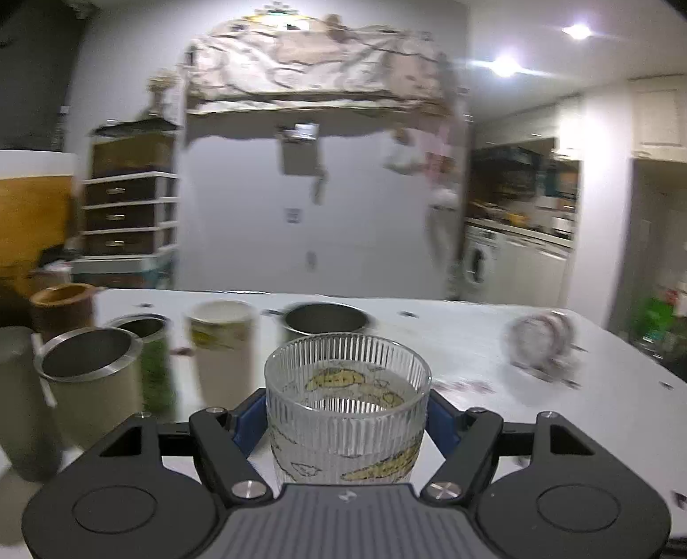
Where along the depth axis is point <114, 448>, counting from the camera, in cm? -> 6.7 cm
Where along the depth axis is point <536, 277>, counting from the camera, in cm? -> 211.5 cm
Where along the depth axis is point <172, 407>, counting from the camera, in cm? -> 27.9 cm
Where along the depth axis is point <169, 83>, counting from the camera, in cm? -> 94.4 cm
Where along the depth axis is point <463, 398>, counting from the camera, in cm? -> 34.6 cm
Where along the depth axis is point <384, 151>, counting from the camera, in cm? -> 118.5 cm
